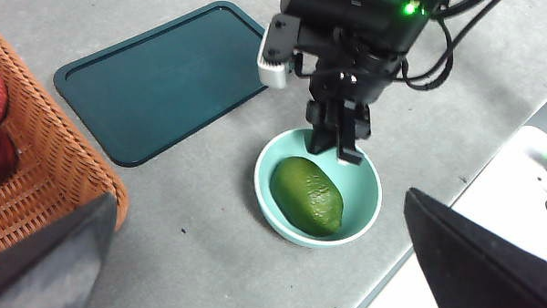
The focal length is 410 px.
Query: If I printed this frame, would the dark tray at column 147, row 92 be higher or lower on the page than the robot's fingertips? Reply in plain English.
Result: The dark tray at column 147, row 92 is higher in the frame.
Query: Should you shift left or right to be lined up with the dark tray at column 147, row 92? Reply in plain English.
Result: Left, that's it.
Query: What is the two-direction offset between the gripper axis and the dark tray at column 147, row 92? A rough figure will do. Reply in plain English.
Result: The sideways and vertical offset from the gripper's axis to the dark tray at column 147, row 92 is 14 cm to the left and 9 cm down.
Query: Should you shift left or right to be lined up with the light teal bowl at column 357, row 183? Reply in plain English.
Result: Right, that's it.
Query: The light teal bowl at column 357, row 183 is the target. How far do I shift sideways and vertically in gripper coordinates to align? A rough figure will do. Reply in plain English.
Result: The alignment correction needed for the light teal bowl at column 357, row 183 in the gripper's frame is 10 cm to the right and 15 cm down.
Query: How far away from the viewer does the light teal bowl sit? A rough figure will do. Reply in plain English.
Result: The camera is 42 cm from the light teal bowl.
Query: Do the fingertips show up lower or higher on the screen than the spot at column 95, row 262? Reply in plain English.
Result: The fingertips are higher in the shot.
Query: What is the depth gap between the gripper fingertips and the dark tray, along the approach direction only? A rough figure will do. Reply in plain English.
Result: Looks like 36 cm.
